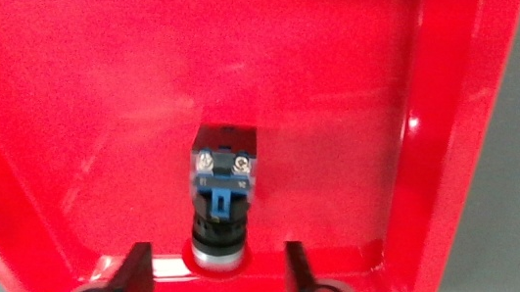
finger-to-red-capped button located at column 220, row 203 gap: 3.2 cm
